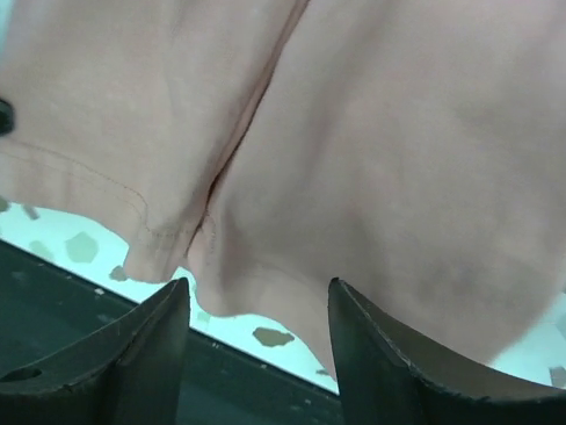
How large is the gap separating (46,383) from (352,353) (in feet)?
0.23

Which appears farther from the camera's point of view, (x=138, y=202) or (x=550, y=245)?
(x=138, y=202)

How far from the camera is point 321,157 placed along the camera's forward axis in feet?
0.54

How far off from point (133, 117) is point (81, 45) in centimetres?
3.1

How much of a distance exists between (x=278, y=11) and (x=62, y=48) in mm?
85

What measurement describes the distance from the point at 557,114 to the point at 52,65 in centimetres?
17.5

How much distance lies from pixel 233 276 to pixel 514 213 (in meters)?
0.11

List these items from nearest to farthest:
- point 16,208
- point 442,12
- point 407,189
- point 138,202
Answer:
point 442,12
point 407,189
point 138,202
point 16,208

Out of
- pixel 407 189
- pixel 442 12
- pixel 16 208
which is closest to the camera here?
pixel 442 12

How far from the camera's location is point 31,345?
251mm

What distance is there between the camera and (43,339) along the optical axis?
9.71 inches

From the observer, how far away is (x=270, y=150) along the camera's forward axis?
161mm

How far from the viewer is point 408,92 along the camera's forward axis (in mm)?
151

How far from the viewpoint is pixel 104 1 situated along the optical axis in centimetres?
16.1

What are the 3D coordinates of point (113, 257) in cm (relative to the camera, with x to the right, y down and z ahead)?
(-8.2, 2.2, 21.6)

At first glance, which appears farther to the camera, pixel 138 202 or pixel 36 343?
pixel 36 343

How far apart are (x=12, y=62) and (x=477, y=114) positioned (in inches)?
6.64

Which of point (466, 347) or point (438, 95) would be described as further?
point (466, 347)

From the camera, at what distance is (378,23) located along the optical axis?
144mm

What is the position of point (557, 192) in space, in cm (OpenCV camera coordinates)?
(8.7, -0.6, 14.8)

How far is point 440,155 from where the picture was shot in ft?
0.51

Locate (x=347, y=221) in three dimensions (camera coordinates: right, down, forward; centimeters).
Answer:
(2.4, 0.3, 17.2)

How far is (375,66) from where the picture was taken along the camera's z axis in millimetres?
151
